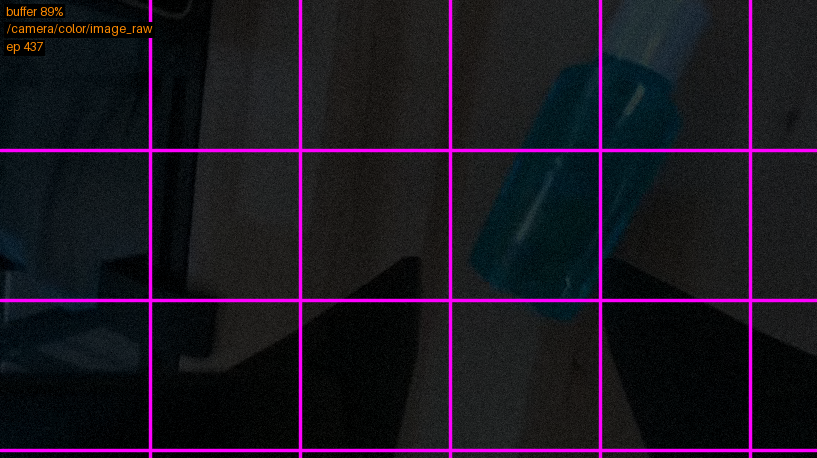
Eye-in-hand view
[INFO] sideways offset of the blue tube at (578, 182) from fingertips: Right by 1.8 centimetres
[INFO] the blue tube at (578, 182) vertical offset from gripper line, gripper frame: Up by 1.6 centimetres
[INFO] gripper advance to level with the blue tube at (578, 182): 2.0 centimetres
